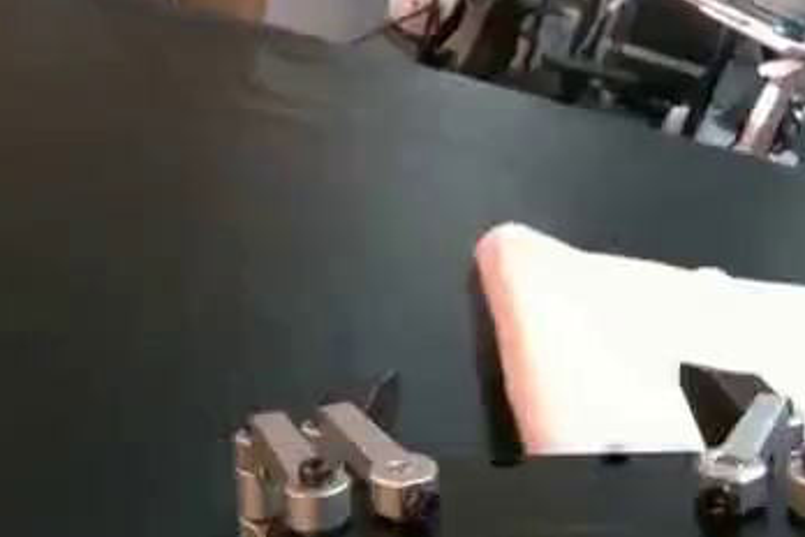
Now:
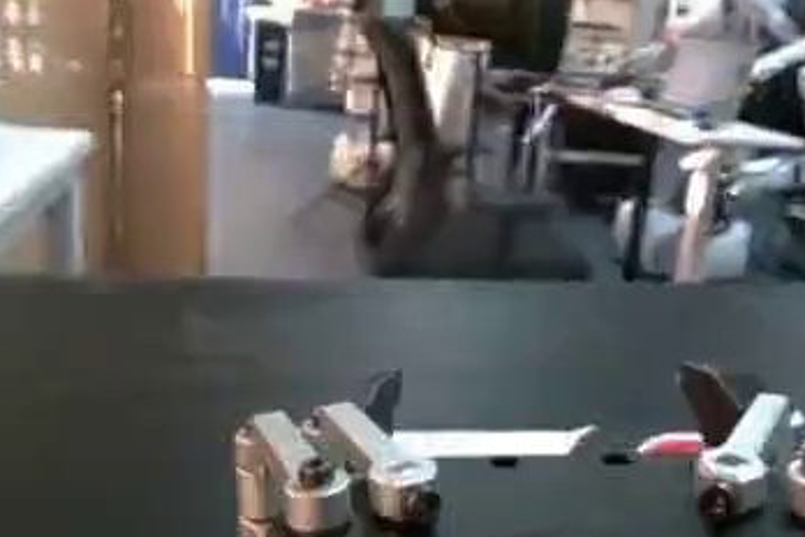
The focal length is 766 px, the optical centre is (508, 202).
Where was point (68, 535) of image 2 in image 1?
[128, 212]
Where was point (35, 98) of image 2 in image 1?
out of view
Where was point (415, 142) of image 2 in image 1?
out of view
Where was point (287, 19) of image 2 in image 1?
out of view
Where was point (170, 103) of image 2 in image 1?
out of view
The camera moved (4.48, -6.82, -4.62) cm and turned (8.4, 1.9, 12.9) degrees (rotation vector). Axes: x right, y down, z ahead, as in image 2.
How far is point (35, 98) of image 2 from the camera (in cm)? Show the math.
In image 1: out of view, so can't triangulate
Estimated depth ≈ 204.7 cm
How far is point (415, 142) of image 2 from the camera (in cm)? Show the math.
In image 1: out of view, so can't triangulate
Estimated depth ≈ 172.5 cm
